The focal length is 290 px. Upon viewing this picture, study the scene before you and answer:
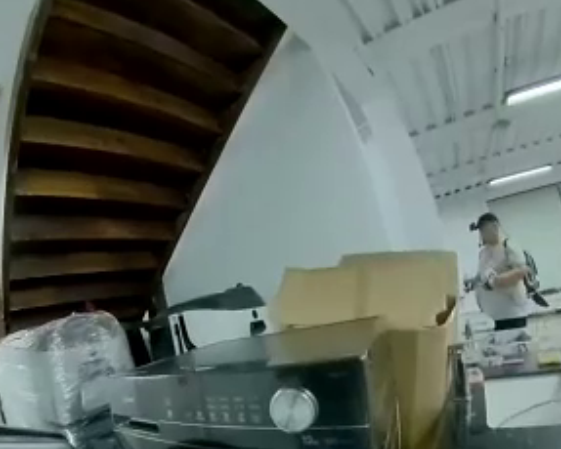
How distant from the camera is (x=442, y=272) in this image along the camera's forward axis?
93.3 cm

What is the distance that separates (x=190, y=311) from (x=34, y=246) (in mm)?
1021

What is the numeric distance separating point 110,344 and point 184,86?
4.789 feet

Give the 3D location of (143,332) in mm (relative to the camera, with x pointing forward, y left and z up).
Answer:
(1549, 801, -621)

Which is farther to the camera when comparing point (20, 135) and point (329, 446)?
point (20, 135)

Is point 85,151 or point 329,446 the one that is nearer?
point 329,446

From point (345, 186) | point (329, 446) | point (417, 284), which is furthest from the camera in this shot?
point (345, 186)

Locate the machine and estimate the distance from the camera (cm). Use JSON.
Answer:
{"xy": [241, 397], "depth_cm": 39.0}

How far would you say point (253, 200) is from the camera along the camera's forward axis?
6.194 ft

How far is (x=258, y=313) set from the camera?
156.3 centimetres

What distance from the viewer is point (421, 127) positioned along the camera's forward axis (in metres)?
3.838

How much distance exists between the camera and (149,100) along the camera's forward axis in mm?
1500

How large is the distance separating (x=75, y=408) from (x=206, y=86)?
1.802 m

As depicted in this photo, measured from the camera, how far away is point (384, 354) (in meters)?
0.561

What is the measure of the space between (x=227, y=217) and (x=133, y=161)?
0.681 metres

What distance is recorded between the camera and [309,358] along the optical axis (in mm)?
390

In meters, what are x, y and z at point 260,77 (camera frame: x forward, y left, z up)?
(1.925, 0.082, 0.921)

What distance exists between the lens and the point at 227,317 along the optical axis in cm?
137.8
